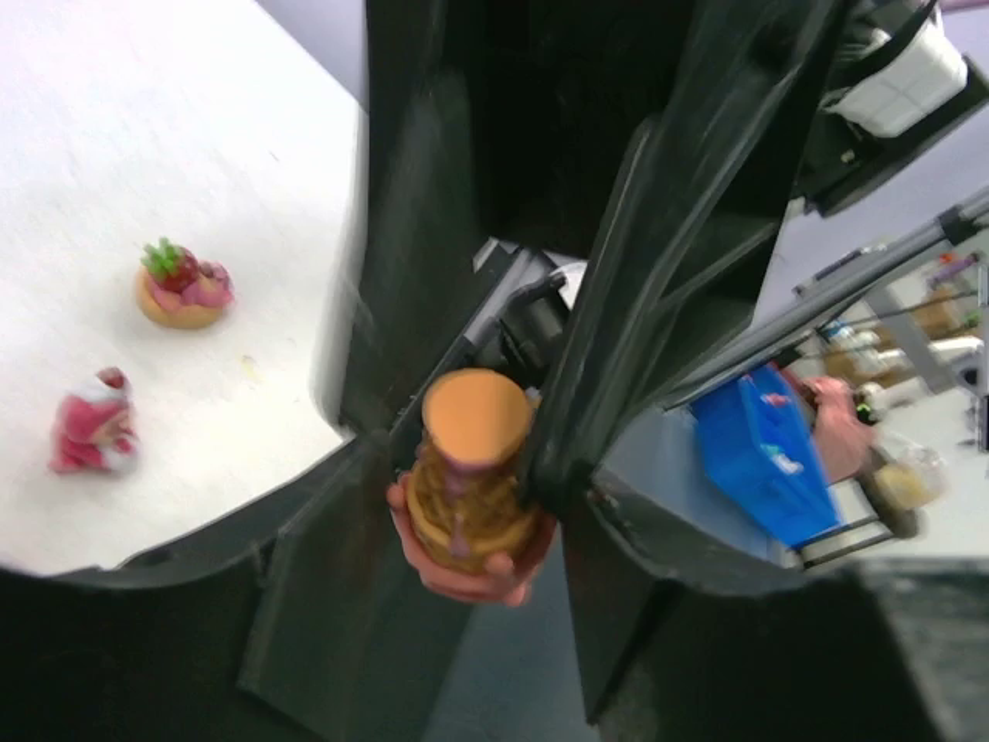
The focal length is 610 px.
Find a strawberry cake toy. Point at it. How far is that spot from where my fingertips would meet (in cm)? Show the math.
Where the fingertips would meet: at (470, 448), depth ~ 14.9 cm
Strawberry cake toy: at (183, 292), depth ~ 42.1 cm
Forward = object depth - fingertip depth = 42.1 - 14.9 = 27.2 cm
Right of the fingertips ~ -21.0 cm
Down from the fingertips ~ -7.6 cm
Straight-line distance = sqrt(forward**2 + right**2 + down**2) = sqrt(27.2**2 + (-21.0)**2 + (-7.6)**2) = 35.2 cm
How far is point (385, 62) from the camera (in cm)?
11.2
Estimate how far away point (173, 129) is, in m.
0.534
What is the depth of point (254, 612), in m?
0.068
